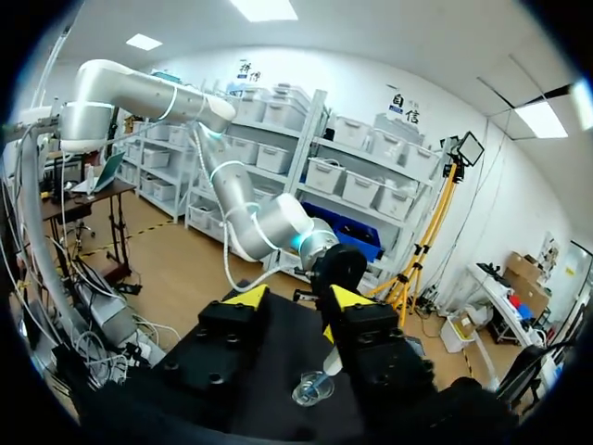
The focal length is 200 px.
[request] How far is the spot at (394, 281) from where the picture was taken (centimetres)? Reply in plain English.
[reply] The camera sees the spot at (394, 281) at a depth of 147cm.
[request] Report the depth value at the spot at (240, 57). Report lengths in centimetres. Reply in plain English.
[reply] From the look of it, the spot at (240, 57) is 200cm from the camera.
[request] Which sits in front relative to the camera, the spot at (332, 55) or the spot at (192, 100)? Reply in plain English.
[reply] Looking at the spot at (332, 55) and the spot at (192, 100), the camera sits closer to the spot at (192, 100).
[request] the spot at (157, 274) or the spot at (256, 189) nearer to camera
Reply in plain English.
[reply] Of the spot at (157, 274) and the spot at (256, 189), the one in front from the camera's view is the spot at (157, 274).
